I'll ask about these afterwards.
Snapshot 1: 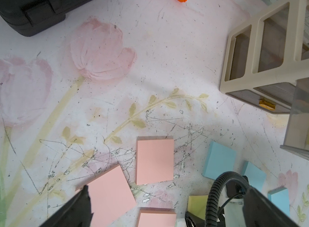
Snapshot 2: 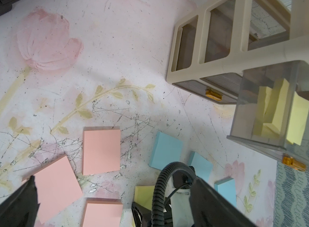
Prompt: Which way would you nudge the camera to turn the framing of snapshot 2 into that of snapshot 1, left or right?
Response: left

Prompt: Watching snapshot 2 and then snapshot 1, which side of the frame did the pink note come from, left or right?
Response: left

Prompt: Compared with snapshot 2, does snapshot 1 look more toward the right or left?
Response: left

